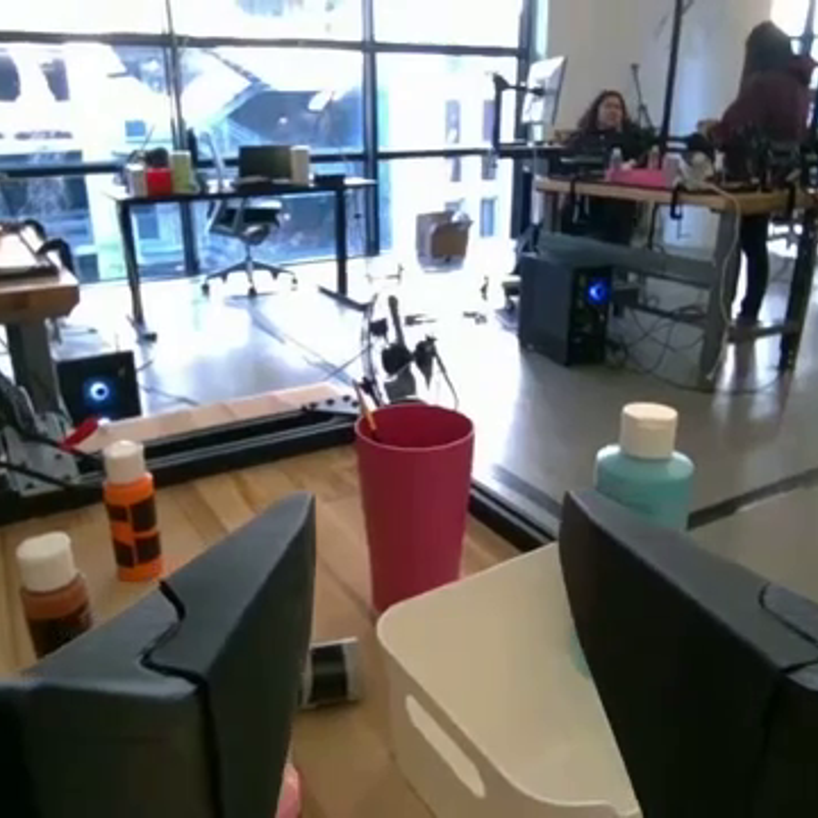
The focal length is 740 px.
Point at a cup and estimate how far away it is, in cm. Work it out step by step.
Position in the image: (416, 455)
Endpoints: (364, 508), (466, 508)
Apparent span = 466 − 364 = 102 px
True span ≈ 6.5 cm
Depth = focal length × true span / apparent span = 740 × 6.5 / 102 = 47.2 cm
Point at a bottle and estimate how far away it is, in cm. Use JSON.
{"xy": [53, 582], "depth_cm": 39.3}
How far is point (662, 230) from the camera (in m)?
3.53
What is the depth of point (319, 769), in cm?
37.8
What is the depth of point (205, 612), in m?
0.07
